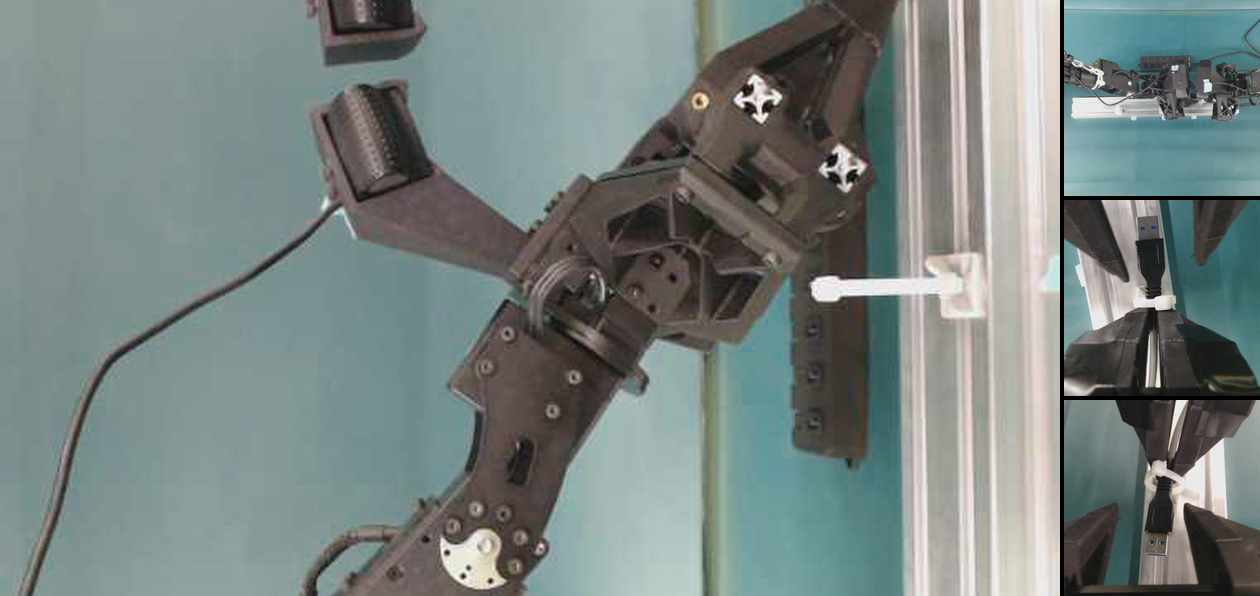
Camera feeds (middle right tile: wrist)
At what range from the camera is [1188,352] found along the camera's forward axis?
0.08 m

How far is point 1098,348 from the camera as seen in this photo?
77mm

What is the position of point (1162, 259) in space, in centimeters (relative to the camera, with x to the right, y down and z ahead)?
(0.0, -2.2, 15.3)

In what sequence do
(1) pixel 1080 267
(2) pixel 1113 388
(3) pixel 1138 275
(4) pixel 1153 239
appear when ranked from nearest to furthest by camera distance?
(2) pixel 1113 388 < (4) pixel 1153 239 < (3) pixel 1138 275 < (1) pixel 1080 267

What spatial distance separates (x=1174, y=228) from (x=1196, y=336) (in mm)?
137

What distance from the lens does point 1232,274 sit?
21.8 centimetres

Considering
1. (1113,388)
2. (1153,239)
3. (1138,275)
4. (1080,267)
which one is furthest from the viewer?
(1080,267)

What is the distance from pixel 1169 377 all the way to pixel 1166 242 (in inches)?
6.08

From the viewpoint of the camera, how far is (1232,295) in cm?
21.9

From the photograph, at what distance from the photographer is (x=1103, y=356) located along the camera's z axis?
0.07 m

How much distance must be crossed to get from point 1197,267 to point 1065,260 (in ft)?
0.34

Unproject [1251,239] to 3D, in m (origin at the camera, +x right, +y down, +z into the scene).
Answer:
(0.072, -0.047, 0.216)

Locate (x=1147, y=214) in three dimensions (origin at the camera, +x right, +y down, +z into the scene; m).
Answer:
(-0.010, -0.056, 0.180)

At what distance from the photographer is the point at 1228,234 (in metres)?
0.21

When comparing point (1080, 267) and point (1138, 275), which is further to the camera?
point (1080, 267)

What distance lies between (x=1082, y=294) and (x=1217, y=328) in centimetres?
11.4

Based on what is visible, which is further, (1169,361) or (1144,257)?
(1144,257)

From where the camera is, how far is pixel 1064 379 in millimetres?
64

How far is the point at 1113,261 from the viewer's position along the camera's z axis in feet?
0.35

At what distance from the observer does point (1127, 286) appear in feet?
0.61

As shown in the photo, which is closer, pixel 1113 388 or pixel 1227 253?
pixel 1113 388

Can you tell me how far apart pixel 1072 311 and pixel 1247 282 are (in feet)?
0.47

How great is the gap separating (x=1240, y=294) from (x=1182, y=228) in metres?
0.07
